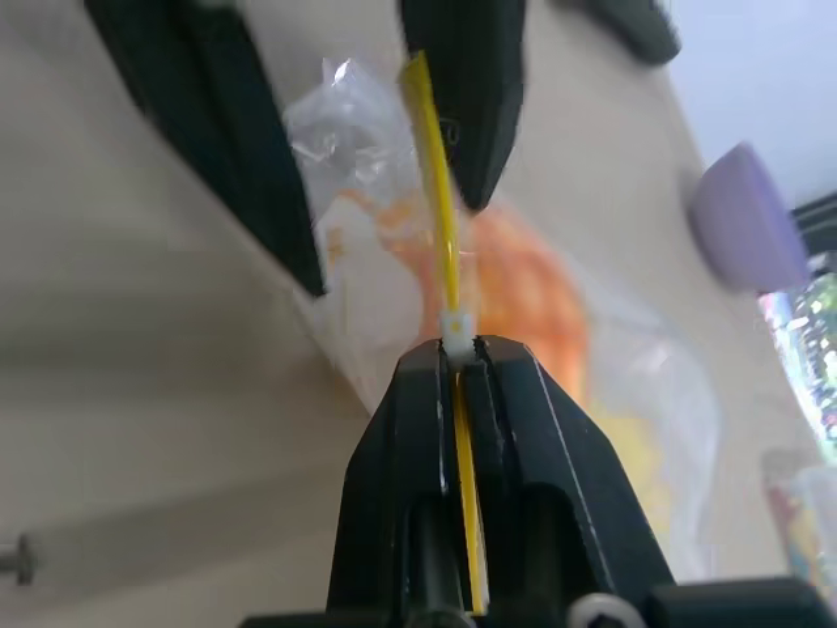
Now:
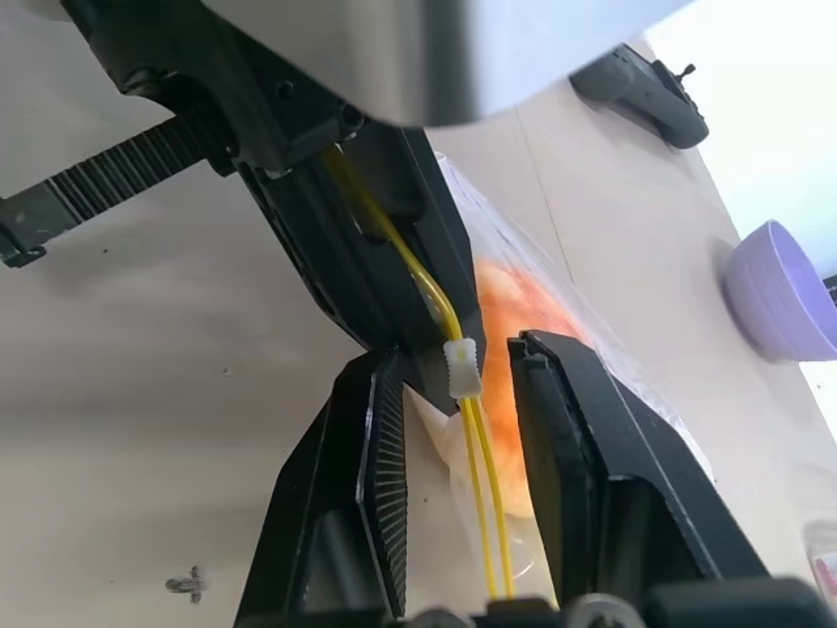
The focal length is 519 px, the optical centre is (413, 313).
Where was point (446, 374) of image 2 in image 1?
moved
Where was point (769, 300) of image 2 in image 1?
[738, 230]
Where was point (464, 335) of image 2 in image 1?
moved
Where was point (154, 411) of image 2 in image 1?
out of view
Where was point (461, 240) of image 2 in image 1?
moved
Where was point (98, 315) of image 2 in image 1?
out of view
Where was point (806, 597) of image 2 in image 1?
on the gripper
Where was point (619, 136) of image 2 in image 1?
[586, 48]
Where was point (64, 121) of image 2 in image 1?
out of view
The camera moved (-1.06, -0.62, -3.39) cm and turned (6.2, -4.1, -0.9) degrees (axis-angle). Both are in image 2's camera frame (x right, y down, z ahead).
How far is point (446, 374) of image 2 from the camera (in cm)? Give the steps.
Match in image 1: it moved, so can't triangulate
Estimated depth ≈ 11.5 cm
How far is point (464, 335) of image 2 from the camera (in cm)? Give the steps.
Match in image 1: it moved, so can't triangulate
Estimated depth ≈ 11.1 cm
